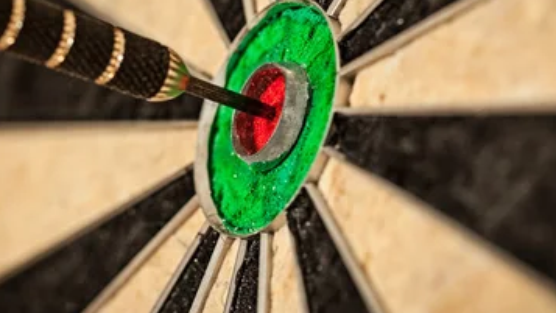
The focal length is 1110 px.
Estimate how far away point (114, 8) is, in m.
0.196
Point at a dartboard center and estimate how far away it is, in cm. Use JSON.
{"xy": [279, 140], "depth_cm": 15.3}
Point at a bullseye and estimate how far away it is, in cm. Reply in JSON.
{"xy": [282, 120], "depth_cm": 15.3}
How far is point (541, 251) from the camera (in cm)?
12.2
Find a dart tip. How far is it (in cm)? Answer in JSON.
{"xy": [229, 98], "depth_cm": 15.5}
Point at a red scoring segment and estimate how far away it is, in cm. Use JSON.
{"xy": [270, 95], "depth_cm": 15.9}
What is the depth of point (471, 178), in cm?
13.0
